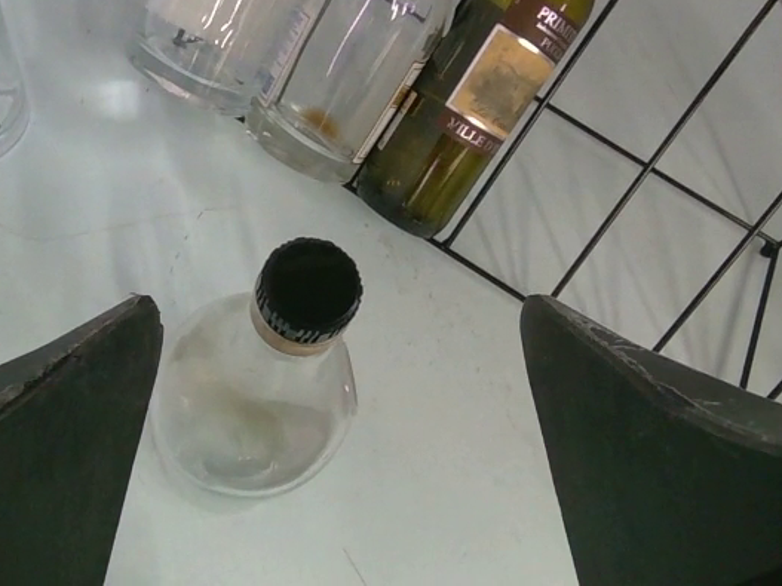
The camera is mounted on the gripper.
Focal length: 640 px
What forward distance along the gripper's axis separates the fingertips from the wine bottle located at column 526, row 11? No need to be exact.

27cm

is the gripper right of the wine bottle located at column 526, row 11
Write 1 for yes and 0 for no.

0

